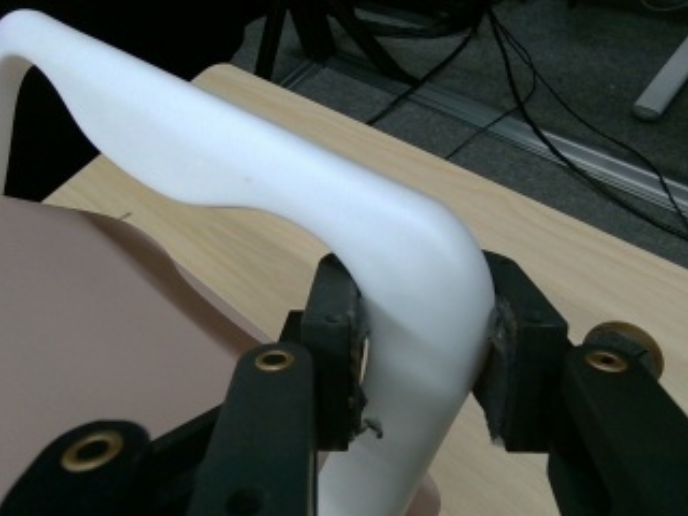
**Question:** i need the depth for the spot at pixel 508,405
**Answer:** 7.5 cm

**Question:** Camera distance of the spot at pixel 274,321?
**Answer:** 37.7 cm

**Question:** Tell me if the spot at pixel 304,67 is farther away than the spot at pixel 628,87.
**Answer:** yep

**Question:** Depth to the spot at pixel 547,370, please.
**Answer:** 7.3 cm

